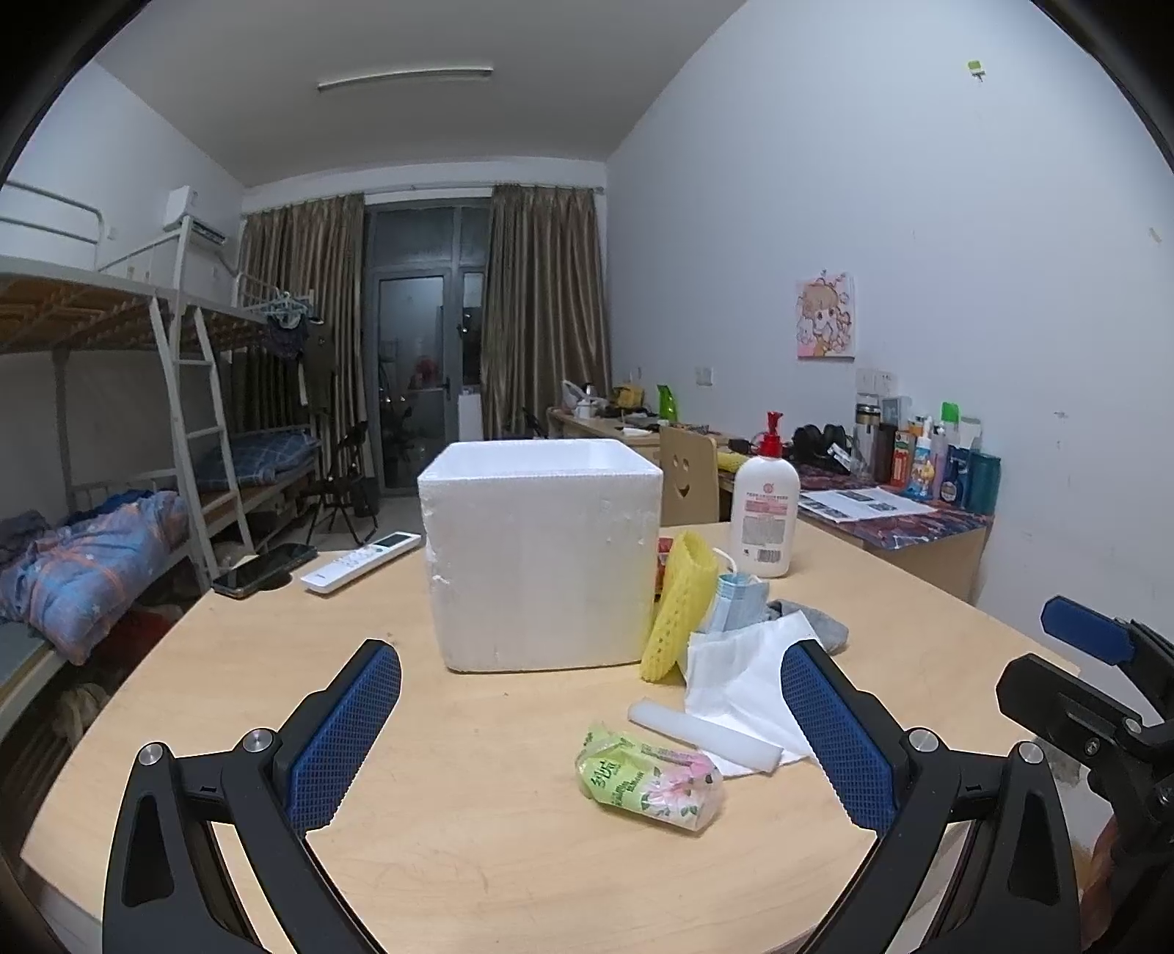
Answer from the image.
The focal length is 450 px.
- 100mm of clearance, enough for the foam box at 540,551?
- No.
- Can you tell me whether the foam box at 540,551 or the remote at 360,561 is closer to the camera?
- The foam box is in front.
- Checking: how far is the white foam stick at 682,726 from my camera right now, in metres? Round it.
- Approximately 0.27m.
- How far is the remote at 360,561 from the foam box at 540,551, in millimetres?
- About 311mm.
